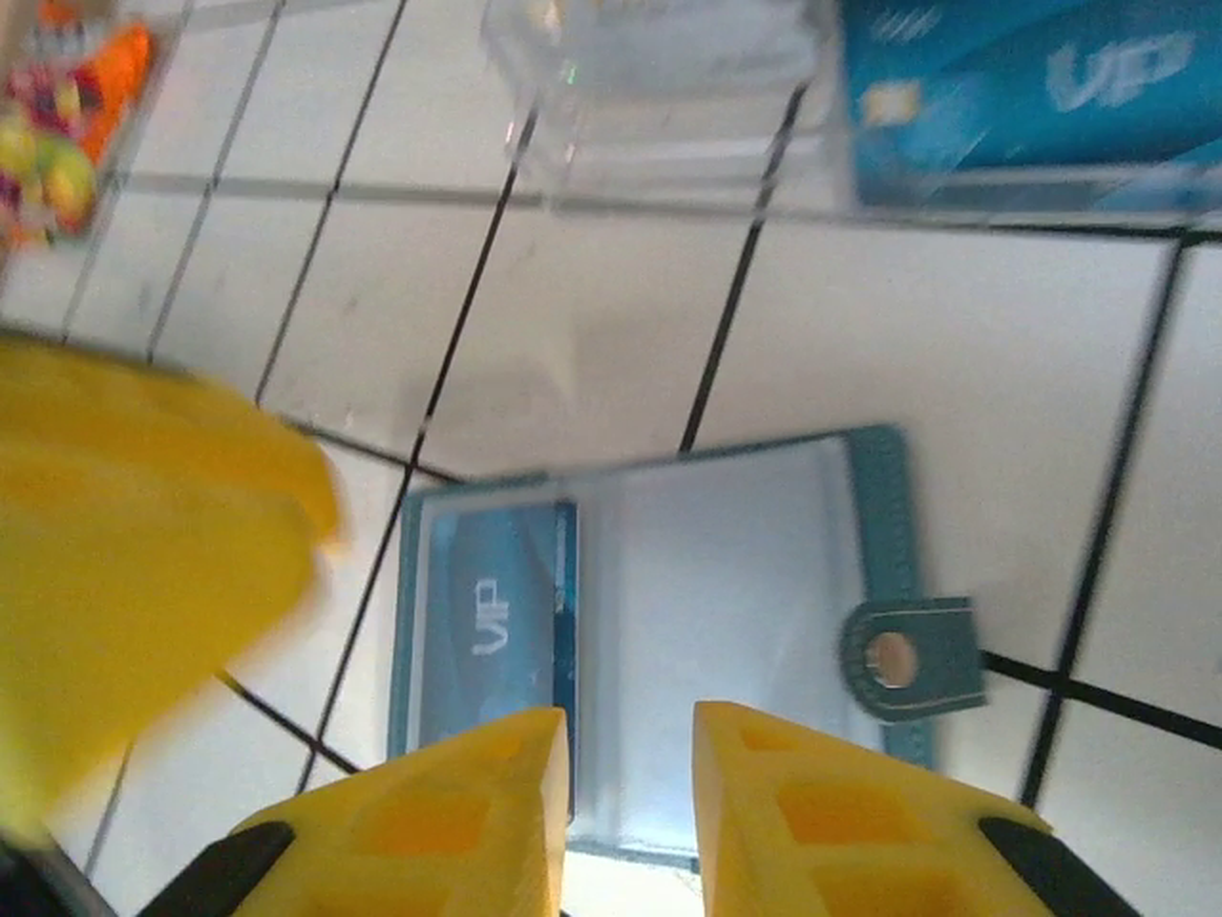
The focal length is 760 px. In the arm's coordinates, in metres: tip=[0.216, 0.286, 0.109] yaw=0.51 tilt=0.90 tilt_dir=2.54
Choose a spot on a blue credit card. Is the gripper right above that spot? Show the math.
Blue credit card: pixel (499, 660)
Going straight down, the gripper lands at: (828, 727)
Gap right in the image ≈ -0.091 m
Gap up in the image ≈ 0.019 m
Image right, in the arm's axes = (cos(yaw), sin(yaw)) = (cos(0.51), sin(0.51)) = (0.873, 0.488)
Image up, in the arm's axes = (-sin(yaw), cos(yaw)) = (-0.488, 0.873)
Move = gap right × image right + gap up × image up = -0.091 × (0.873, 0.488) + 0.019 × (-0.488, 0.873) = (-0.089, -0.028) m
New position = tip + move = (0.216, 0.286) + (-0.089, -0.028) = (0.127, 0.258) m
Distance to move = √((-0.089)² + (-0.028)²) = 0.093 m
Lined up (within 0.02 m)? 0.093 ≥ 0.02, so no
